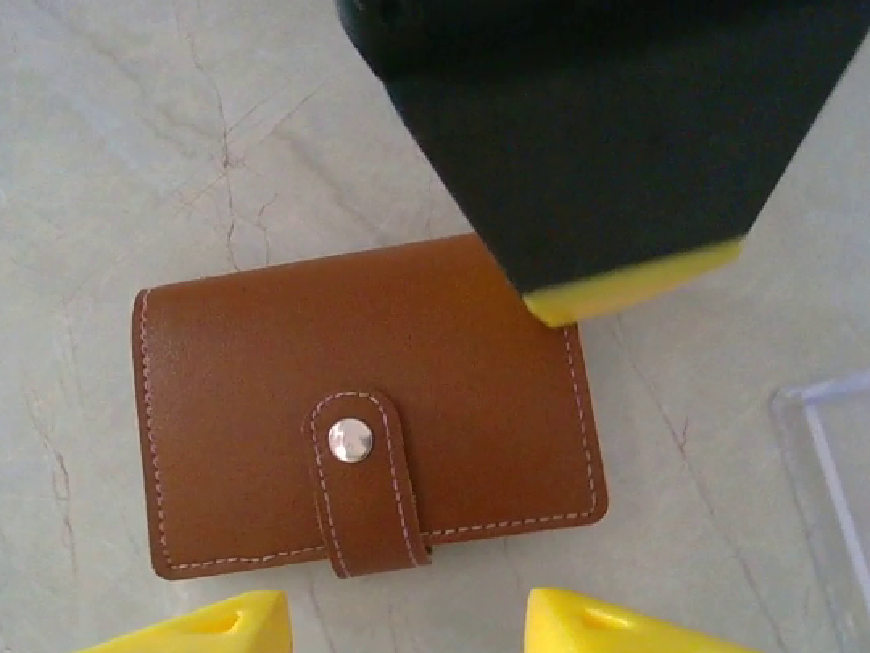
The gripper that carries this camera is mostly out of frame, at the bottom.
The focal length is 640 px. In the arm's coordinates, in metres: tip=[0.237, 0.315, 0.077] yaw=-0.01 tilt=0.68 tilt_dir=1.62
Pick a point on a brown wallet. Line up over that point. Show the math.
Brown wallet: pixel (363, 408)
Where the gripper would land: (419, 585)
Error right in the picture ≈ -0.011 m
Error up in the picture ≈ 0.041 m
Picture right, in the arm's axes = (cos(yaw), sin(yaw)) = (cos(-0.01), sin(-0.01)) = (1.000, -0.010)
Picture up, in the arm's axes = (-sin(yaw), cos(yaw)) = (0.010, 1.000)
Move = error right · picture right + error up · picture up = -0.011 · (1.000, -0.010) + 0.041 · (0.010, 1.000) = (-0.011, 0.041) m
Goal = tip + move = (0.237, 0.315) + (-0.011, 0.041) = (0.226, 0.356) m
Length of the move = √((-0.011)² + 0.041²) = 0.042 m
Lined up already (within 0.02 m)? 0.042 ≥ 0.02, so no
